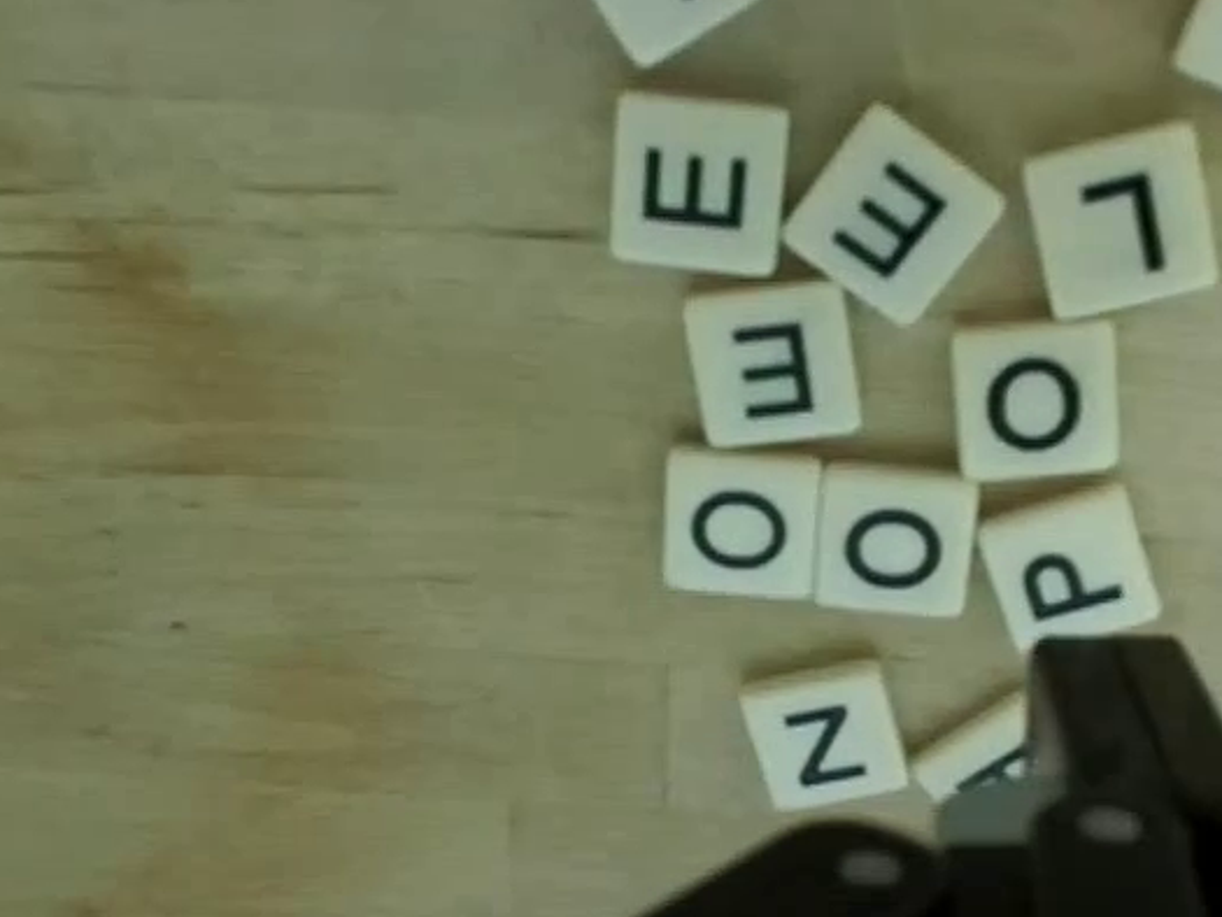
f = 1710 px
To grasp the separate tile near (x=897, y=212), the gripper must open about 0.018 m.
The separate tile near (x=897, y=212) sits 0.189 m from the camera.
